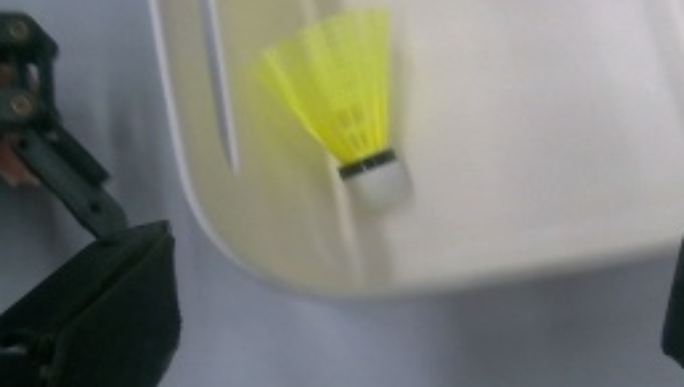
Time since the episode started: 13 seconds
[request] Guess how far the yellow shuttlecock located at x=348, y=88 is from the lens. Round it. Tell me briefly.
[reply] It's roughly 26 centimeters from the lens.
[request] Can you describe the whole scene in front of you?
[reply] A yellow shuttlecock with a white base and a black band lies in a pale, round-cornered tray. The tray rests on a plain grey surface, and dark gripper parts show at the left and right edges. The picture is a little blurry.
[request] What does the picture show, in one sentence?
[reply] It shows a yellow shuttlecock lying in an off-white tray, with parts of a dark gripper at the edges.
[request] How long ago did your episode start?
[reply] The episode started 13 seconds ago.
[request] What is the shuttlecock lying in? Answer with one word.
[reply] Tray
